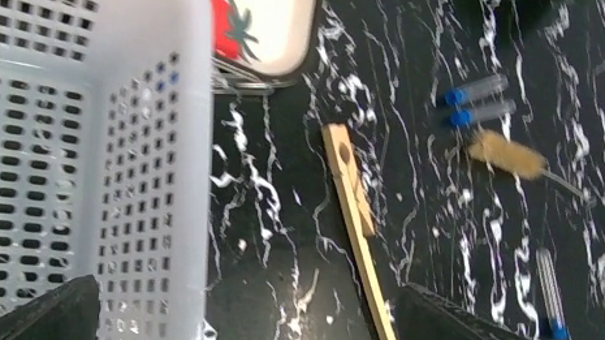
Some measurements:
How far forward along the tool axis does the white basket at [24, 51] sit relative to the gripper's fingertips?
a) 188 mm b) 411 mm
a)
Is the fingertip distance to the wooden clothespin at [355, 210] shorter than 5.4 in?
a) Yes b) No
b)
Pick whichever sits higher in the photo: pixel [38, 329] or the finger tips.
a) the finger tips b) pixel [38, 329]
a)
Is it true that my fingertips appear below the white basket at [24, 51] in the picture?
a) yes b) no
a)
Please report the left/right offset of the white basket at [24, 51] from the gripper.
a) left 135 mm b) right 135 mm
a)
